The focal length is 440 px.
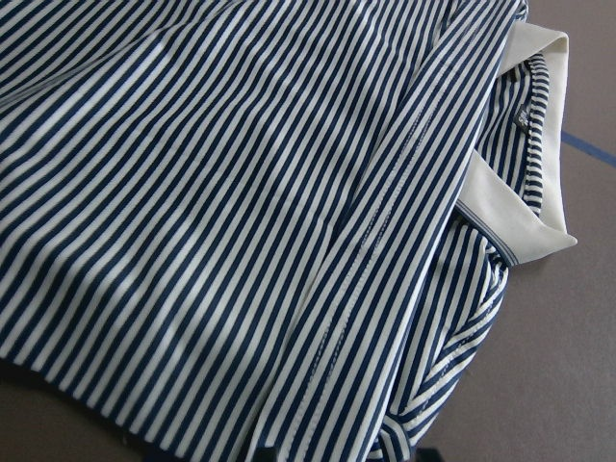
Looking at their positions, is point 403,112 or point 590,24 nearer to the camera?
point 403,112

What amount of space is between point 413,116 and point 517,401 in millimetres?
160

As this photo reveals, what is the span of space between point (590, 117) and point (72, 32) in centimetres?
34.0

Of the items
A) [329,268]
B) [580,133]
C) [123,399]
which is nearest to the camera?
[123,399]

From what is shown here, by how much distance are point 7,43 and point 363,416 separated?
0.808 feet

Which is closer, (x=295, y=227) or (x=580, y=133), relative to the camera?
(x=295, y=227)

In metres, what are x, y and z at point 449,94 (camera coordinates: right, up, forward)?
(0.086, 0.083, 0.273)

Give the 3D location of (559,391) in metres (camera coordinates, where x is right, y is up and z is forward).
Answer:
(0.125, -0.081, 0.221)

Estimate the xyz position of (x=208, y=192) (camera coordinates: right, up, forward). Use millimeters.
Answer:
(-49, 18, 215)

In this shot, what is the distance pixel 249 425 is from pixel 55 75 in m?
0.193

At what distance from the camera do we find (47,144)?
198mm

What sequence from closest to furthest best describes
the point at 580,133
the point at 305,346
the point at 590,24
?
the point at 305,346, the point at 580,133, the point at 590,24

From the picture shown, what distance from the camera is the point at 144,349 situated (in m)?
0.173

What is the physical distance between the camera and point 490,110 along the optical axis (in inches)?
11.24

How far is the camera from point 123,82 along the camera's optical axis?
223mm

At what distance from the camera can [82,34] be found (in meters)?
0.237

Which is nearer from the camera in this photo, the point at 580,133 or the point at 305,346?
the point at 305,346

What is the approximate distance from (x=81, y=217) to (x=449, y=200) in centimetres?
17.9

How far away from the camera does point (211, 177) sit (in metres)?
0.219

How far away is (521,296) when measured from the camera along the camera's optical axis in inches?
9.47

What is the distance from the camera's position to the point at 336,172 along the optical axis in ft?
0.788

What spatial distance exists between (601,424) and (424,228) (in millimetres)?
130

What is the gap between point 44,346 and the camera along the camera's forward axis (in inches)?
6.71
